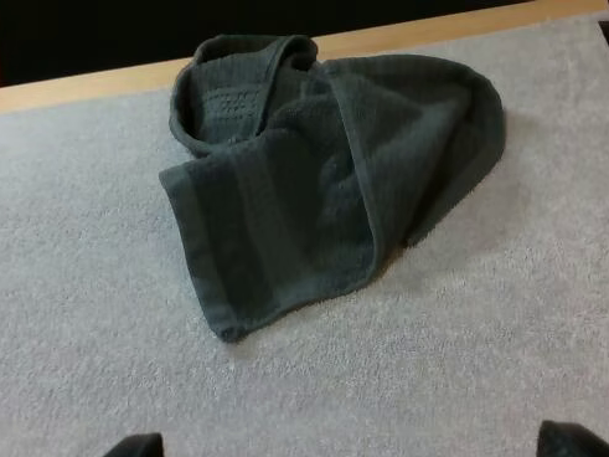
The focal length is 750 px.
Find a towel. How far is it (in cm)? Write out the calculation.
Pixel: (330, 164)
Opposite edges: (174, 211), (484, 78)
Span in the image = sqrt((484 - 174)^2 + (211 - 78)^2) = 337 px
Physical span: about 24.6 cm
Depth = focal length * physical span / span in the image = 750 * 24.6 / 337 = 54.7 cm
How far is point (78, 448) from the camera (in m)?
0.43
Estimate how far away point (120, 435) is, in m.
0.43
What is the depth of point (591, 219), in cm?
47.7
